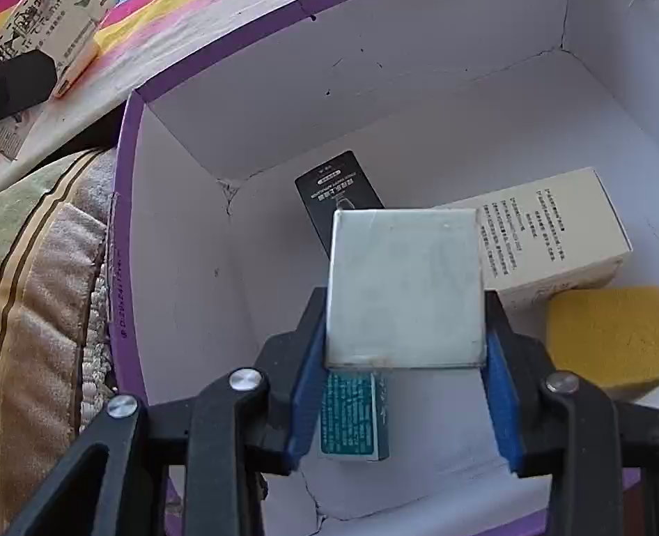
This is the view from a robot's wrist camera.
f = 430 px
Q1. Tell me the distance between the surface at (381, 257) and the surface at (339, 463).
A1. 15.4 centimetres

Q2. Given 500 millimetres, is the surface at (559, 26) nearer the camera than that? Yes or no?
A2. Yes

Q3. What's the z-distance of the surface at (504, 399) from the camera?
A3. 8.0 centimetres

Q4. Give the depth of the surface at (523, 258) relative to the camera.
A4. 17.2 centimetres

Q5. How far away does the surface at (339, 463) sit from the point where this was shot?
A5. 21.7 centimetres

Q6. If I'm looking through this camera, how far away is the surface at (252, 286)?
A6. 27.1 centimetres

